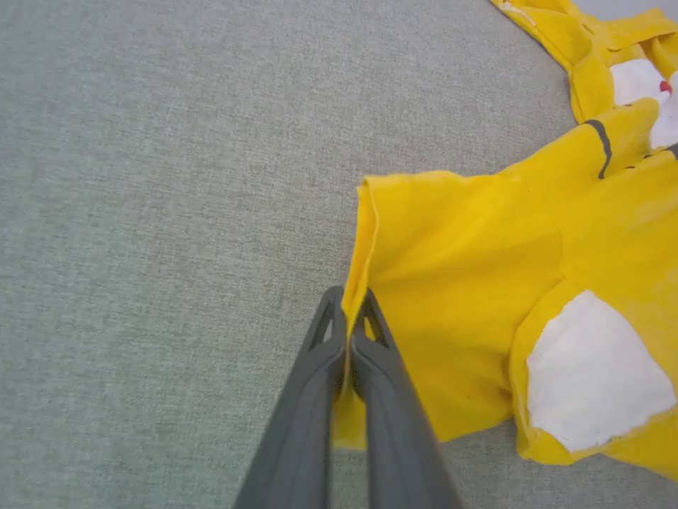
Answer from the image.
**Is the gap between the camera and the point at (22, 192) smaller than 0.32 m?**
Yes.

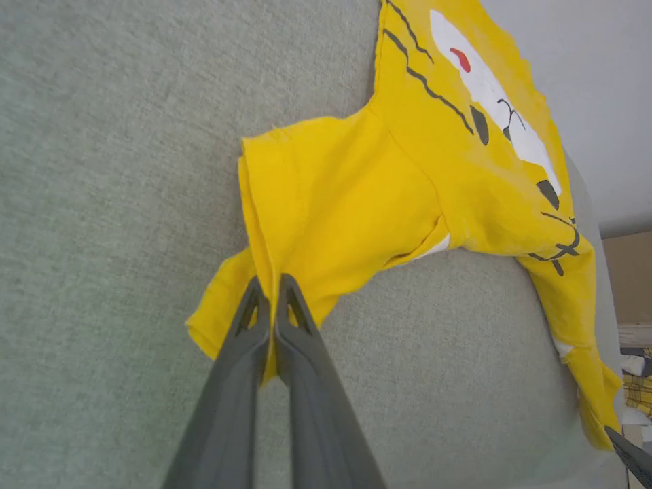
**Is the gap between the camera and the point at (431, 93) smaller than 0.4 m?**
Yes.

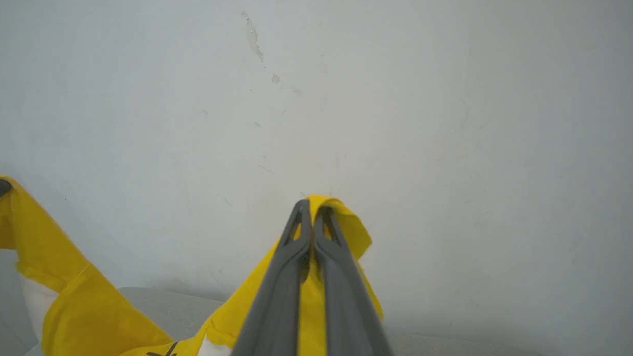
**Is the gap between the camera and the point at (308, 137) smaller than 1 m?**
Yes.

